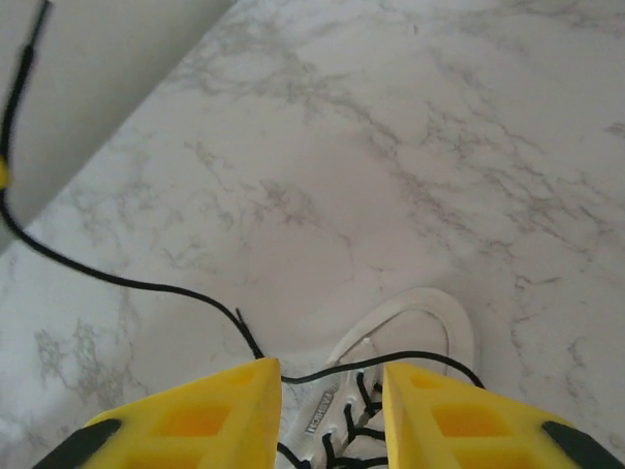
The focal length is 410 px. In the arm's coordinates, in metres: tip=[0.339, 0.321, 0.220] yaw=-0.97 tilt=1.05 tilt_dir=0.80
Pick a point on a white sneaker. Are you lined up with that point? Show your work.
White sneaker: at (336, 432)
Spot straight below the gripper: (439, 451)
Gap right in the picture: about -0.047 m
Gap up in the picture: about 0.006 m
Picture right, in the arm's axes = (cos(yaw), sin(yaw)) = (cos(-0.97), sin(-0.97)) = (0.565, -0.825)
Picture up, in the arm's axes = (-sin(yaw), cos(yaw)) = (0.825, 0.565)
Move = gap right * picture right + gap up * picture up = -0.047 * (0.565, -0.825) + 0.006 * (0.825, 0.565) = (-0.022, 0.042) m
Goal = tip + move = (0.339, 0.321) + (-0.022, 0.042) = (0.317, 0.363) m
Length of the move = sqrt((-0.022)^2 + 0.042^2) = 0.047 m
Lined up (within 0.02 m)? 0.047 >= 0.02, so no
